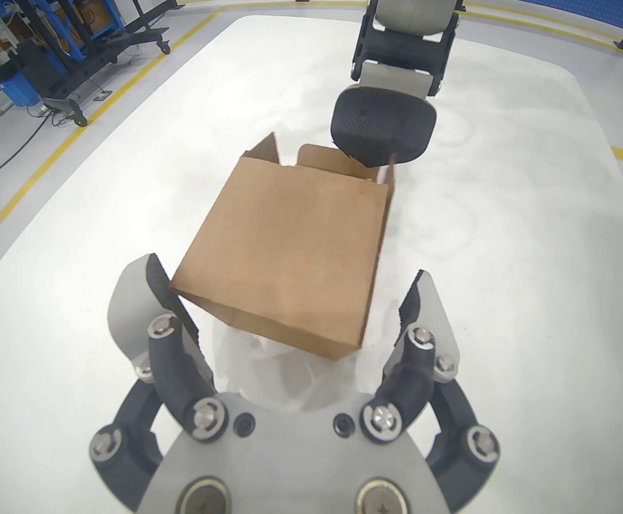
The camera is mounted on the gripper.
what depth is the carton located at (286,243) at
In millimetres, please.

96

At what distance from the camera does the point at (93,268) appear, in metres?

0.195

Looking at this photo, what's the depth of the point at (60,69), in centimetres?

142.6

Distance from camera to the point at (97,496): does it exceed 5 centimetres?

yes

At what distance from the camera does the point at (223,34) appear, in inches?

15.3

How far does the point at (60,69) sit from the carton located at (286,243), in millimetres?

2521

